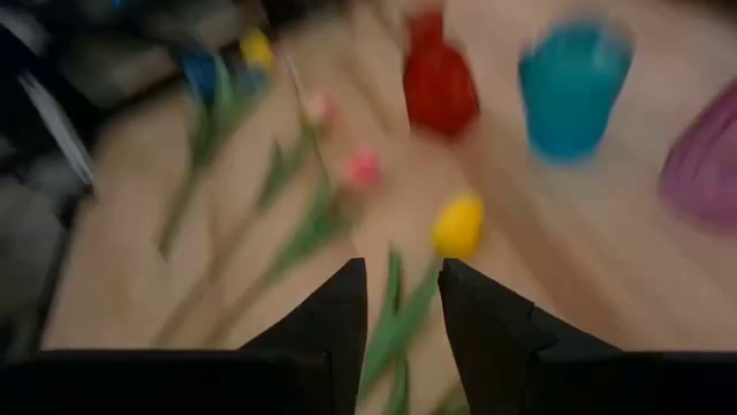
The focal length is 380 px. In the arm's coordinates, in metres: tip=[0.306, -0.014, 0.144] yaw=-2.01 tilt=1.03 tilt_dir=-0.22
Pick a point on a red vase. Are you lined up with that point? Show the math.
Red vase: pixel (441, 97)
Spot straight below the gripper: (477, 380)
Error right in the image ~ 0.009 m (as if seen from straight overhead; perspective puts the point's pixel left of the landing spot)
Error up in the image ~ 0.215 m
Image right, in the arm's axes = (cos(yaw), sin(yaw)) = (cos(-2.01), sin(-2.01)) = (-0.425, -0.905)
Image up, in the arm's axes = (-sin(yaw), cos(yaw)) = (0.905, -0.425)
Move = error right * image right + error up * image up = 0.009 * (-0.425, -0.905) + 0.215 * (0.905, -0.425) = (0.191, -0.100) m
New position = tip + move = (0.306, -0.014) + (0.191, -0.100) = (0.497, -0.114) m
Distance to move = sqrt(0.191**2 + (-0.100)**2) = 0.216 m
Lined up (within 0.02 m)? 0.216 >= 0.02, so no
